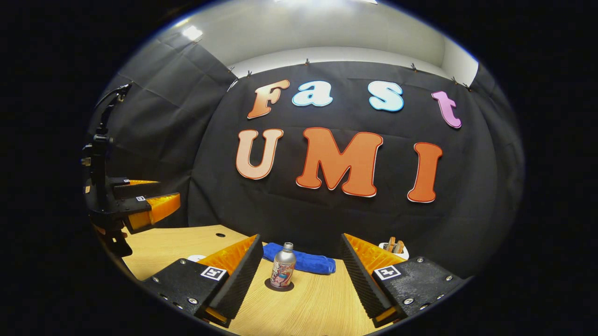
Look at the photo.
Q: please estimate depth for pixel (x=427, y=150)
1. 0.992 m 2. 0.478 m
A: 2
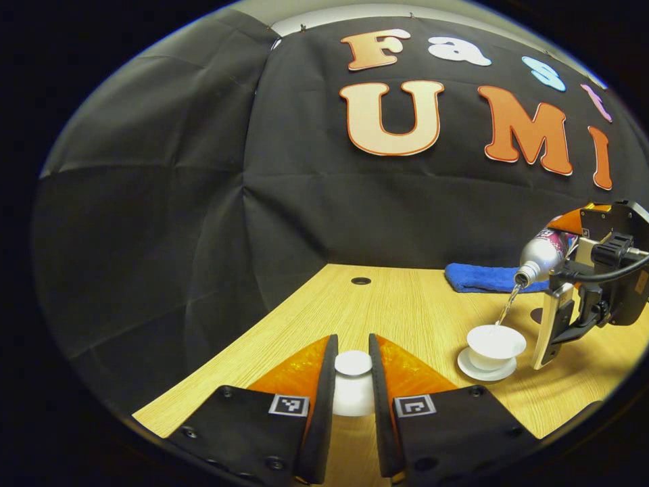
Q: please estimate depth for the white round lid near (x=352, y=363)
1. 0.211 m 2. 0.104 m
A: 2
